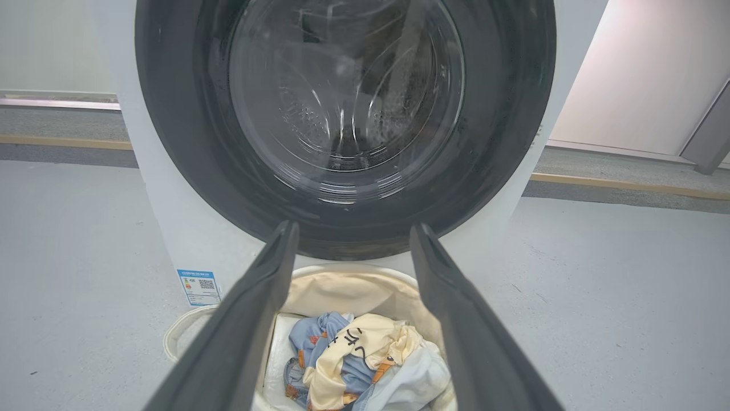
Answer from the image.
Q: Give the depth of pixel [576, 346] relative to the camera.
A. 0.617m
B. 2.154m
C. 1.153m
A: A.
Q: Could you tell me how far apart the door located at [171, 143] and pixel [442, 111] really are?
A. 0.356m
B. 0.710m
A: A.
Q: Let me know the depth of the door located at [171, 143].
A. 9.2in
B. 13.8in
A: B.
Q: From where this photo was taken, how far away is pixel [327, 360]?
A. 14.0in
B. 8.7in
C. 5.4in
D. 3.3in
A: A.
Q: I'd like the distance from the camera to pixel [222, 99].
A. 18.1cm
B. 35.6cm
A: B.
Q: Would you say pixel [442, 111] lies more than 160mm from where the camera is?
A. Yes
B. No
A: A.
